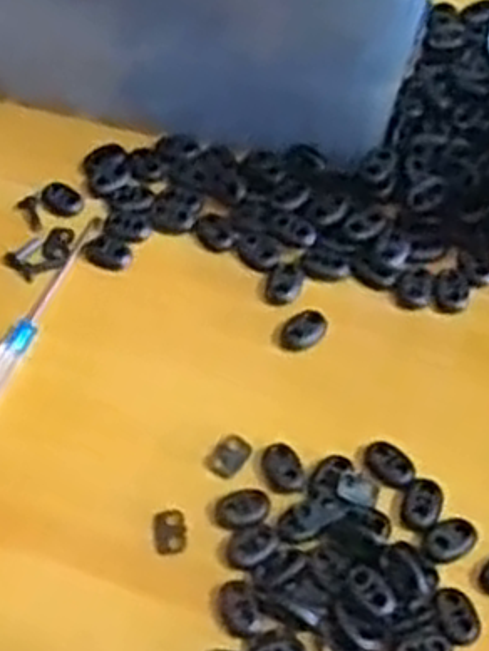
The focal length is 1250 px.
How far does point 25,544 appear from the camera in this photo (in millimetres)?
491

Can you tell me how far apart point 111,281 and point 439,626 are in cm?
20.6

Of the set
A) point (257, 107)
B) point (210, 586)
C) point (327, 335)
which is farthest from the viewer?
point (257, 107)

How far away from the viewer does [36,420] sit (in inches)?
20.51

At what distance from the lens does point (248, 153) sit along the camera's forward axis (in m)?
0.597

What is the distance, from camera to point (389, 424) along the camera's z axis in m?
0.523

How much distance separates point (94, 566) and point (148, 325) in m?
0.114

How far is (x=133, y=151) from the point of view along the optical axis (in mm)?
604

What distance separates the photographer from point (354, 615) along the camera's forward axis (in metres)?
0.466

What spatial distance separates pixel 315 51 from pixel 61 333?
0.182m

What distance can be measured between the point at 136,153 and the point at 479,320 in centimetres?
18.1

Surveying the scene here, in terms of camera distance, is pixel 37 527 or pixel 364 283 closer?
pixel 37 527

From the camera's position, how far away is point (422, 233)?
22.76 inches

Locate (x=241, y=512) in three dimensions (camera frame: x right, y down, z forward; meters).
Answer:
(-0.001, 0.073, 0.495)

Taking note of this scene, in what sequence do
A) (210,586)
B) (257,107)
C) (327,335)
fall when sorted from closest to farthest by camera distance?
(210,586), (327,335), (257,107)

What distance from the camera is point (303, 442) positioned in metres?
0.515

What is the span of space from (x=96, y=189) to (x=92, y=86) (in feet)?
0.217

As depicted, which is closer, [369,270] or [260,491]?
[260,491]

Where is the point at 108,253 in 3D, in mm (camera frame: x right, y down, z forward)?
(-63, -33, 569)

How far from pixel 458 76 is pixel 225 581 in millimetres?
283

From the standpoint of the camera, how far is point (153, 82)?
0.618 metres

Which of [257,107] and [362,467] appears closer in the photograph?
[362,467]

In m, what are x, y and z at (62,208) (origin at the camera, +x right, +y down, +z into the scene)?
(-0.086, -0.056, 0.586)
